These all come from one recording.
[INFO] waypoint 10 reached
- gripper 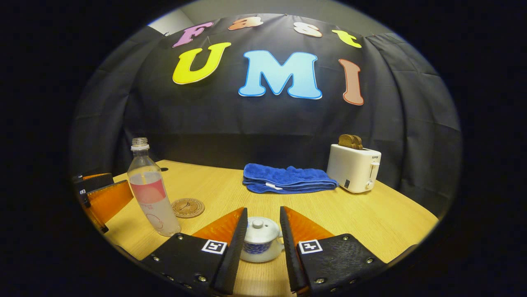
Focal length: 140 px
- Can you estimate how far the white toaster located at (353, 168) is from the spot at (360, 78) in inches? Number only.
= 25.8
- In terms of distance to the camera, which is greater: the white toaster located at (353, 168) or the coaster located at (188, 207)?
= white toaster
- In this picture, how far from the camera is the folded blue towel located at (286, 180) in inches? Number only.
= 17.5
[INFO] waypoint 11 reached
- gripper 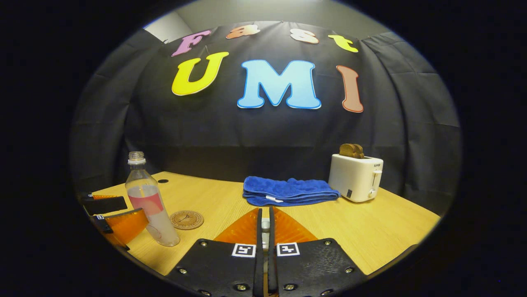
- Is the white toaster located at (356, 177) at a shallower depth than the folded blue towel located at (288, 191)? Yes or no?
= yes
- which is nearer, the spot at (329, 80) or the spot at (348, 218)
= spot at (348, 218)
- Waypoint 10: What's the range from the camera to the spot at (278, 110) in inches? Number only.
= 22.5
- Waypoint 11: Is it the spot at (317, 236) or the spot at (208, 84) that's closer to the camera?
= spot at (317, 236)
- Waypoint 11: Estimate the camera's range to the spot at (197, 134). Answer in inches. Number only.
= 23.8
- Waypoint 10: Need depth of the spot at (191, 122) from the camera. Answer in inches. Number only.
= 23.4
